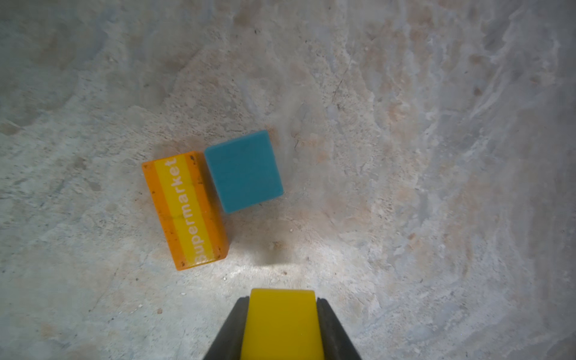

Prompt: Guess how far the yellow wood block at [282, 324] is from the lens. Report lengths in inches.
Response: 3.0

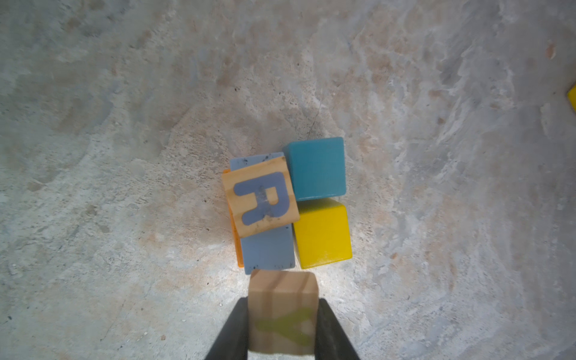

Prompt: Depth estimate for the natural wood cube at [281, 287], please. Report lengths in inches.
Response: 3.2

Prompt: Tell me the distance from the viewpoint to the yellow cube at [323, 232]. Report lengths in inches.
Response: 4.3

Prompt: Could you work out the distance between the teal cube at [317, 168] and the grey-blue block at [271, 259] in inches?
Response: 2.0

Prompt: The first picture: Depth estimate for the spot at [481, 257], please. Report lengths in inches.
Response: 6.1

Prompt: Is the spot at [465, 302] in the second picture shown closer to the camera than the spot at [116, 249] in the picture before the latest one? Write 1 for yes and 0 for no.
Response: 0

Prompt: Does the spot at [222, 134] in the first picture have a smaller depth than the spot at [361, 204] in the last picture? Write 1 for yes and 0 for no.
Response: 1

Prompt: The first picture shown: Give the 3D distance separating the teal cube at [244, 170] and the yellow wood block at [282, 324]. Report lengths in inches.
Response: 2.4

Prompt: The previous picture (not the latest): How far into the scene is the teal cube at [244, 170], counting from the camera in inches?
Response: 3.6

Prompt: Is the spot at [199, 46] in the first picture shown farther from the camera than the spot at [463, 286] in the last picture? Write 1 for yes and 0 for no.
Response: 0

